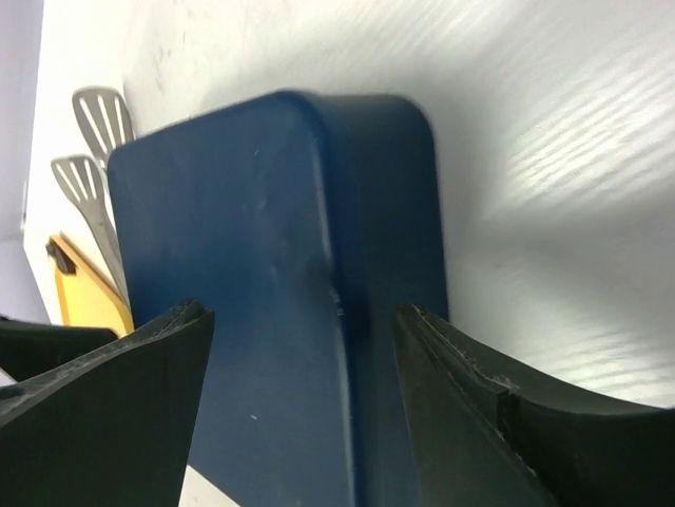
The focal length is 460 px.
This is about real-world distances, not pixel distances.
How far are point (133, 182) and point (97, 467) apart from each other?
185mm

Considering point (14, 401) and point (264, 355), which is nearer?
point (14, 401)

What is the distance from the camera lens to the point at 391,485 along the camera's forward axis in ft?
0.506

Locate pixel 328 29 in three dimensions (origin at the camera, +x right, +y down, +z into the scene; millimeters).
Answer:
(-4, -100, 202)

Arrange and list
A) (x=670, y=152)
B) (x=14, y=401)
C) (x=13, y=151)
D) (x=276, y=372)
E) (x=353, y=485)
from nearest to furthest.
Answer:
(x=14, y=401)
(x=670, y=152)
(x=353, y=485)
(x=276, y=372)
(x=13, y=151)

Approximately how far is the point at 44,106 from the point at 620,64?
646 mm

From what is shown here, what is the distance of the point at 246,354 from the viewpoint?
0.184m

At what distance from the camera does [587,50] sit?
0.445 ft

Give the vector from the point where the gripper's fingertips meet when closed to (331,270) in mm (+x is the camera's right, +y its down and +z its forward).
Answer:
(11, -13, -10)

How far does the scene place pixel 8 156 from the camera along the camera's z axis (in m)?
0.731

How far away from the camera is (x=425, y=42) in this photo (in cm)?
17.1

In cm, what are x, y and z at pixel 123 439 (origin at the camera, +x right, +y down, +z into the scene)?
(-3.9, 3.4, 8.0)

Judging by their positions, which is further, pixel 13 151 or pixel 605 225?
pixel 13 151

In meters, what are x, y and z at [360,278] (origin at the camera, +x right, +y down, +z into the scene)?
(0.007, 0.008, 0.142)

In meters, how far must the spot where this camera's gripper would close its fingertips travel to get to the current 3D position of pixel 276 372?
0.035

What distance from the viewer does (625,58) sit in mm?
130

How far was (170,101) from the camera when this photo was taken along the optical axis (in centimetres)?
32.2

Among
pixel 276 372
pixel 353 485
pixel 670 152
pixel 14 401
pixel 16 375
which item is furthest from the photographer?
pixel 16 375

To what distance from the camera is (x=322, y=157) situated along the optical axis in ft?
0.438

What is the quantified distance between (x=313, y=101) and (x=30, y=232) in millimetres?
907

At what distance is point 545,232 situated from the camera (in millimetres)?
156

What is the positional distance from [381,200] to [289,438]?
0.315 feet

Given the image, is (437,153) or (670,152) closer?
(670,152)

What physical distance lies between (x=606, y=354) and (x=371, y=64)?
5.42 inches

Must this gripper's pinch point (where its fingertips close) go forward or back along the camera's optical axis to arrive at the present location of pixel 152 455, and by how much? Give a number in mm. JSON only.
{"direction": "back", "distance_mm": 54}

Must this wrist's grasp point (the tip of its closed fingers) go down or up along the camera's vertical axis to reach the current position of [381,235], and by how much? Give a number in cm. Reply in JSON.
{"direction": "up", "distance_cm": 2.4}

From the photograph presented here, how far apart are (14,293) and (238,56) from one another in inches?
36.84
